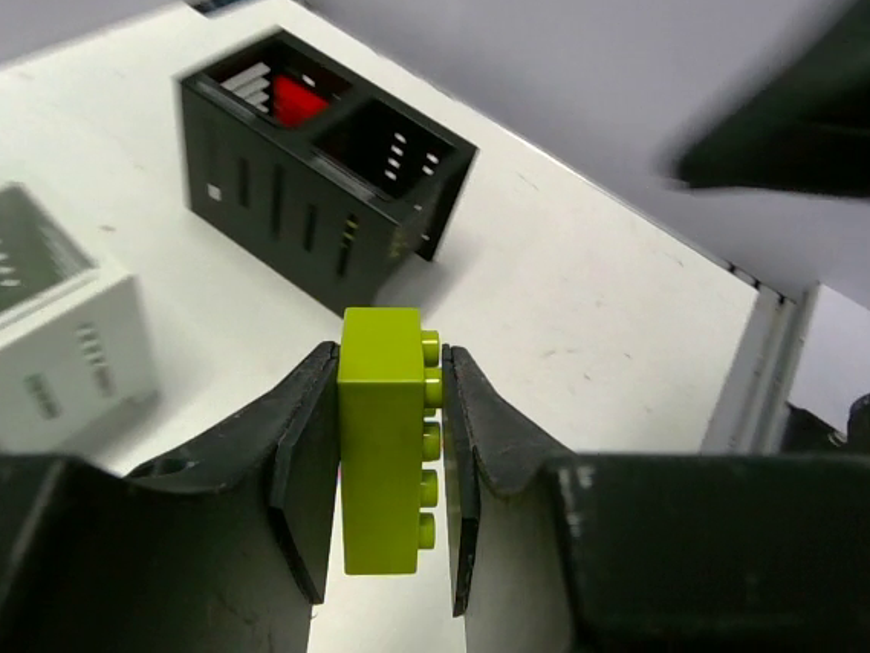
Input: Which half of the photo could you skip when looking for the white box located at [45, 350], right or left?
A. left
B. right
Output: B.
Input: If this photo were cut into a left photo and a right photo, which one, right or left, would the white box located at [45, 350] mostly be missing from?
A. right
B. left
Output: A.
